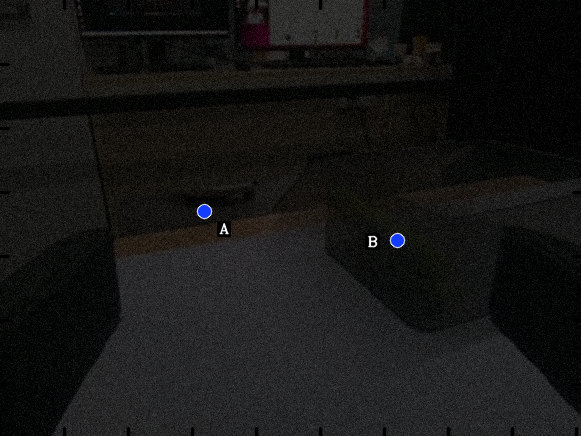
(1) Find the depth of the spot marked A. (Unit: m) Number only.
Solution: 2.13
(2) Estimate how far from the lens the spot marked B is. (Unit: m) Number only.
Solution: 0.31
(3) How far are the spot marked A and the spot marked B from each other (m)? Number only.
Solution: 1.90
